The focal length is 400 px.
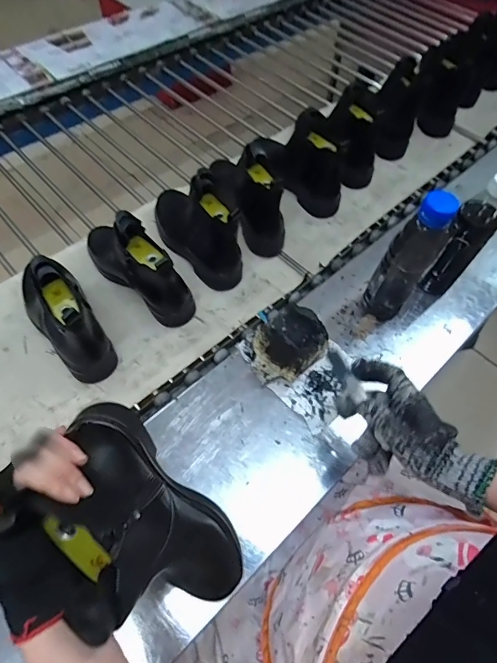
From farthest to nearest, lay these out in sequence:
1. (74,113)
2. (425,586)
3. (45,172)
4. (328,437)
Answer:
(74,113) > (45,172) > (328,437) > (425,586)

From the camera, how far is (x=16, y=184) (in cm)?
82.2

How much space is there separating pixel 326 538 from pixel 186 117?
0.937m

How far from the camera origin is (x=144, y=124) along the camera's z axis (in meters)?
0.939

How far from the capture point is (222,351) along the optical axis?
0.628m

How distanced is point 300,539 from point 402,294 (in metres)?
0.369

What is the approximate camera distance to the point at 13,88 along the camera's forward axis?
93.8 centimetres

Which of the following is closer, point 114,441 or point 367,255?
point 114,441

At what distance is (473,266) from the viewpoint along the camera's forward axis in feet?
2.328

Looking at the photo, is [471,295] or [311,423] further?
[471,295]

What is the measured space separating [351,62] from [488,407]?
1166mm

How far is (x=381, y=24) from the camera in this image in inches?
50.33

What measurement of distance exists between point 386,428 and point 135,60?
113.2cm

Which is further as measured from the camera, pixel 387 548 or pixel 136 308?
pixel 136 308

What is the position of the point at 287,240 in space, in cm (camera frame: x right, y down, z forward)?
(7.4, -17.2, 74.9)

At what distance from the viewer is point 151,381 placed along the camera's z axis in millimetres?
604

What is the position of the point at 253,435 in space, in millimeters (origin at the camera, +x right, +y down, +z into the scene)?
(7, 141, 539)

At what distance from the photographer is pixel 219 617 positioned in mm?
466

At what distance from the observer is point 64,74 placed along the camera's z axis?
973 millimetres

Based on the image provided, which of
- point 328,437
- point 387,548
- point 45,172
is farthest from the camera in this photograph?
point 45,172

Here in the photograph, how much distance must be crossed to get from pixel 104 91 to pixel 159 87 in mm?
138

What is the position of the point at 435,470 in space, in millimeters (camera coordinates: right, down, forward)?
(183, 137, 390)

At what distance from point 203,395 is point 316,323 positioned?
188 mm
